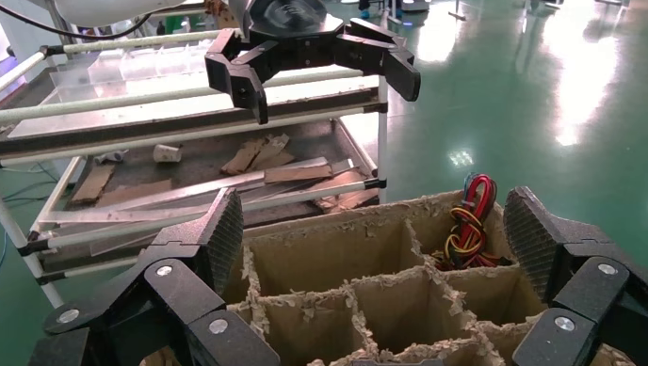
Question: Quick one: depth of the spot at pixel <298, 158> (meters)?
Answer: I'd estimate 1.633 m.

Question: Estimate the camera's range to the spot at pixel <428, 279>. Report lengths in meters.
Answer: 0.431 m or so.

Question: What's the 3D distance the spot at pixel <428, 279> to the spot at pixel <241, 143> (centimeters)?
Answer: Roughly 143.4 cm in a straight line.

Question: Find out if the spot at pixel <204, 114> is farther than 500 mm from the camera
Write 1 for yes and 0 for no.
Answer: 1

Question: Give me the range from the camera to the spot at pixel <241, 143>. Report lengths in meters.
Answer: The spot at pixel <241, 143> sits about 1.762 m away.

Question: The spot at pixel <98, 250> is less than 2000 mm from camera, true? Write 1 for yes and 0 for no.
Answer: 1

